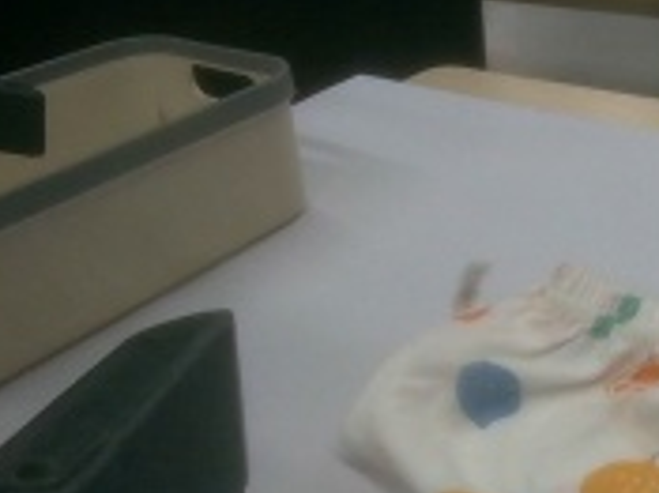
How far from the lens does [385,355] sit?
1.249 ft

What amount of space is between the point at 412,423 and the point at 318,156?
1.047 feet

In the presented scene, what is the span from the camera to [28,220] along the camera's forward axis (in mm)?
406

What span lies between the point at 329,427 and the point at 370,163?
0.856ft

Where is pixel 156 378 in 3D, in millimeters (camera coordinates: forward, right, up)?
(82, -16, -13)

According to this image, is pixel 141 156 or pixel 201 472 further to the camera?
pixel 141 156

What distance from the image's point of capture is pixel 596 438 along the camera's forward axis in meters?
0.293

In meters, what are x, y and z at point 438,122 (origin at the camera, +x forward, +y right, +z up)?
(0.608, 0.083, 0.092)

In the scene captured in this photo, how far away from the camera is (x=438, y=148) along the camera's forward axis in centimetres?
56.9

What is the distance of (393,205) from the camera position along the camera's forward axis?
1.669 feet

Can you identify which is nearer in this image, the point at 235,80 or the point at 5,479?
the point at 5,479

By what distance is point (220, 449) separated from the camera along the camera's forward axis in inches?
3.53

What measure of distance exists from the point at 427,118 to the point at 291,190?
0.526 ft

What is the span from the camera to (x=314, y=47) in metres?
1.345

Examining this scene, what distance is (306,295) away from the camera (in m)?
0.441

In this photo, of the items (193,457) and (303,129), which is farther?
(303,129)

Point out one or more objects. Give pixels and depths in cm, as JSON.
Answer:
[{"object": "shorts", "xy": [600, 453], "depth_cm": 28.6}]

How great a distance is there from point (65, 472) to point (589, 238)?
0.398 m
